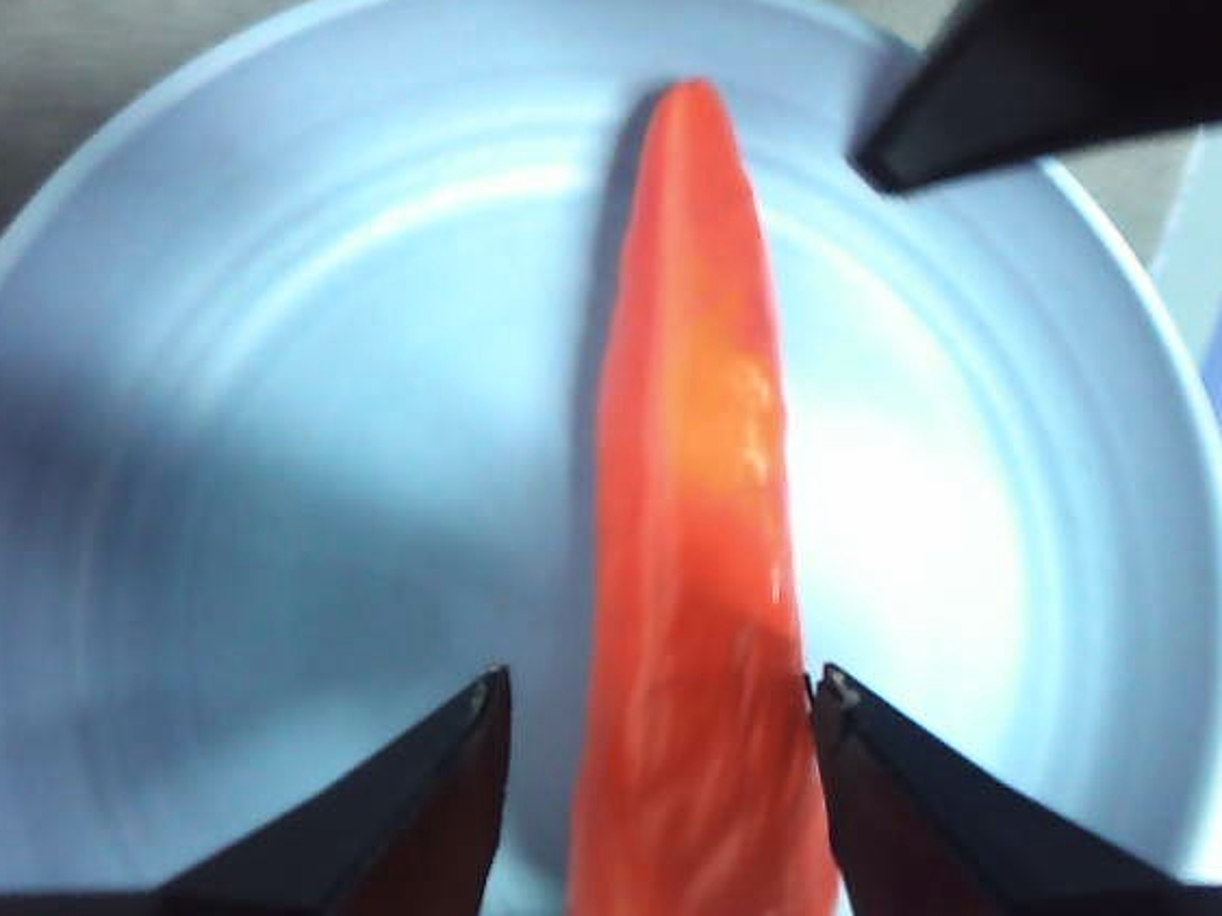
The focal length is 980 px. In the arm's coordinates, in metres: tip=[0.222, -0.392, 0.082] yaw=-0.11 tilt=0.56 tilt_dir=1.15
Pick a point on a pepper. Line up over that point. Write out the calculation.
Pepper: at (704, 878)
Where the gripper would land: (648, 697)
Offset right in the image ≈ 0.008 m
Offset up in the image ≈ -0.025 m
Image right, in the arm's axes = (cos(yaw), sin(yaw)) = (cos(-0.11), sin(-0.11)) = (0.994, -0.110)
Image up, in the arm's axes = (-sin(yaw), cos(yaw)) = (0.110, 0.994)
Move = offset right × image right + offset up × image up = 0.008 × (0.994, -0.110) + (-0.025) × (0.110, 0.994) = (0.005, -0.026) m
New position = tip + move = (0.222, -0.392) + (0.005, -0.026) = (0.227, -0.418) m
Length of the move = √(0.005² + (-0.026)²) = 0.026 m
Lined up before the move (within 0.02 m)? 0.026 ≥ 0.02, so no
